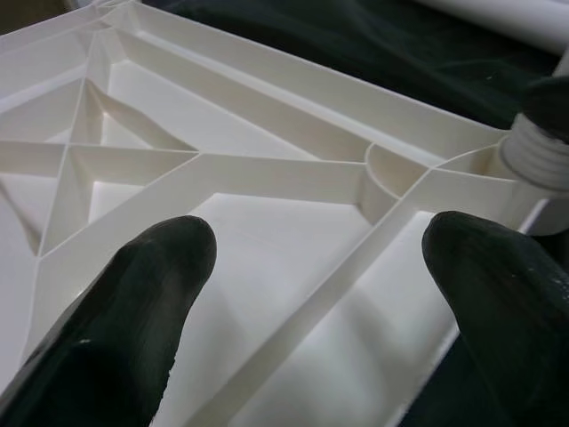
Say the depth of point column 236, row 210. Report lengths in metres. About 0.219 m
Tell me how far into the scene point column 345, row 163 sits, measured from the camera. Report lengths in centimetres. About 20.5 cm
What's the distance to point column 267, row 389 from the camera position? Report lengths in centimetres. About 15.0 cm
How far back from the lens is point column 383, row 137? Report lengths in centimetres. About 25.0 cm
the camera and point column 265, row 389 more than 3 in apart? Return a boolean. True
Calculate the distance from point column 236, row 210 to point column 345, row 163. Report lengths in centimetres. About 7.0 cm
